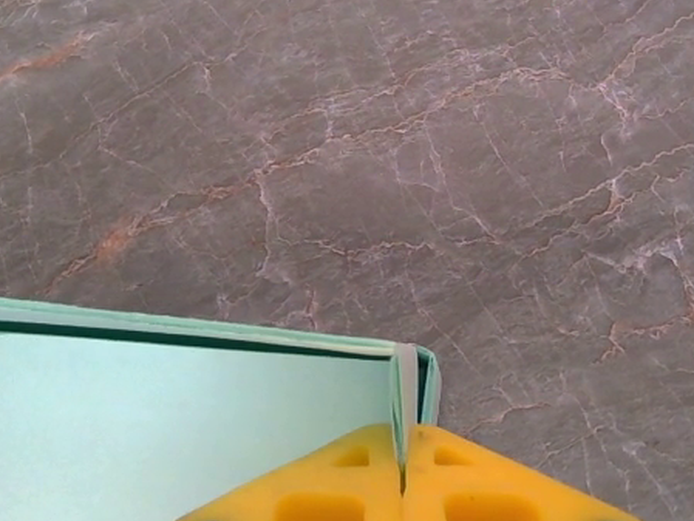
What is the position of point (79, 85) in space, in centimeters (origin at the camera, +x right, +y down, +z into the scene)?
(-11.7, -7.7, 27.5)

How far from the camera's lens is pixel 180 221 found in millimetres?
246

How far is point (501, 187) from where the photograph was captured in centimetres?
23.1

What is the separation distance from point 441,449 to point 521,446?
0.132m

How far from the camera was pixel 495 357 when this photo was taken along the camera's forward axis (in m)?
0.212

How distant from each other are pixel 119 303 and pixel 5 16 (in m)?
0.160

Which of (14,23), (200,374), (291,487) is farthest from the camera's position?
(14,23)

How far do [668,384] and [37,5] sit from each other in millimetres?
318

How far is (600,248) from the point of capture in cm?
21.7

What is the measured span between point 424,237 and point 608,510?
6.58 inches

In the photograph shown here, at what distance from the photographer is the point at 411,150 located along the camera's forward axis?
0.791ft

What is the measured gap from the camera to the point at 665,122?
229mm

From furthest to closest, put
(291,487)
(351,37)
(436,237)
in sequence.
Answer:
(351,37) > (436,237) > (291,487)

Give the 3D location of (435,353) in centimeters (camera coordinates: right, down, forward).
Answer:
(3.2, 3.3, 21.5)

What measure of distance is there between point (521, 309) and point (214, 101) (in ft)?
0.508

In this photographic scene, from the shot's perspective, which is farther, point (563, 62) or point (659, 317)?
point (563, 62)

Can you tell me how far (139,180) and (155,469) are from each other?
0.157 m

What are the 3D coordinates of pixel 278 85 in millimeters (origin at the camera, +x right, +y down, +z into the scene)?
(-29, -75, 260)

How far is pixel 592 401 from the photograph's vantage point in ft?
0.662

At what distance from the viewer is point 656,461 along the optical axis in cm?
19.3

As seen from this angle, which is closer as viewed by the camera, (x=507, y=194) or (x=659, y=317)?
(x=659, y=317)

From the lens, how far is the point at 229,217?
0.244 m

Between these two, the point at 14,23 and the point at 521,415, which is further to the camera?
the point at 14,23
